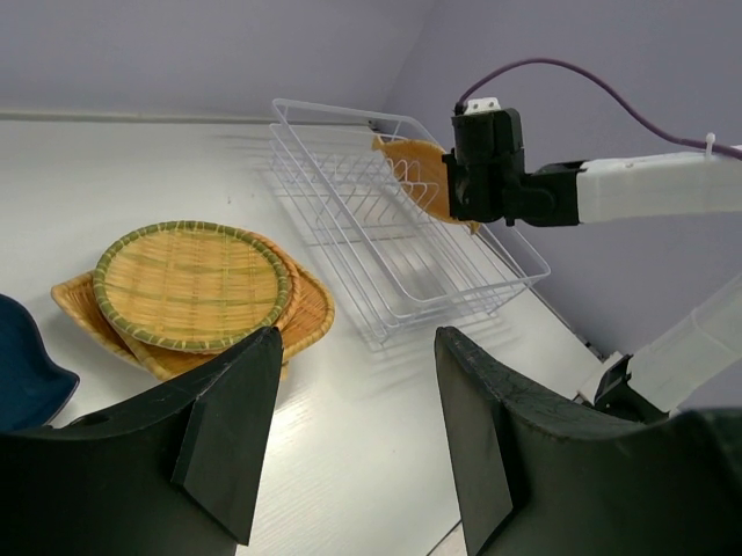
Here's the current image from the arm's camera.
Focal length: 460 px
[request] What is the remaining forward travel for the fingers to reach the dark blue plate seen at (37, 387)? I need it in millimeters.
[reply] roughly 82 mm
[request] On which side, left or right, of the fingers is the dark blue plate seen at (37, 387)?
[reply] left
